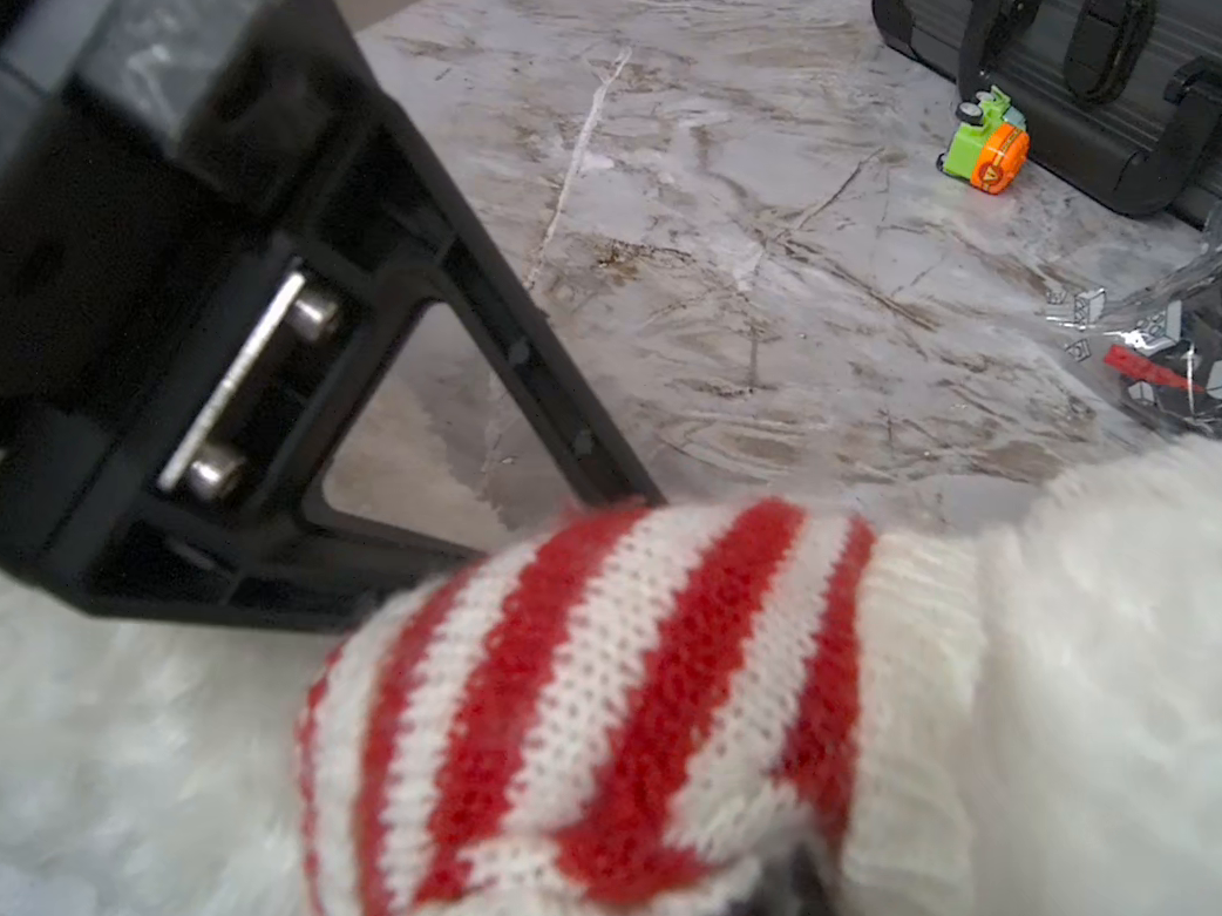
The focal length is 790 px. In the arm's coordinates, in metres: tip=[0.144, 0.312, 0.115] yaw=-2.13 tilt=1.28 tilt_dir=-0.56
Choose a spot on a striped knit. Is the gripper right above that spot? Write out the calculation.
Striped knit: at (590, 727)
Where the gripper would land: (645, 870)
Gap right in the picture ~ -0.005 m
Gap up in the picture ~ 0.002 m
Picture right, in the arm's axes = (cos(yaw), sin(yaw)) = (cos(-2.13), sin(-2.13)) = (-0.531, -0.848)
Picture up, in the arm's axes = (-sin(yaw), cos(yaw)) = (0.848, -0.531)
Move = gap right * picture right + gap up * picture up = -0.005 * (-0.531, -0.848) + 0.002 * (0.848, -0.531) = (0.004, 0.003) m
New position = tip + move = (0.144, 0.312) + (0.004, 0.003) = (0.148, 0.315) m
Distance to move = sqrt(0.004**2 + 0.003**2) = 0.005 m
Lined up (within 0.02 m)? 0.005 < 0.02, so yes
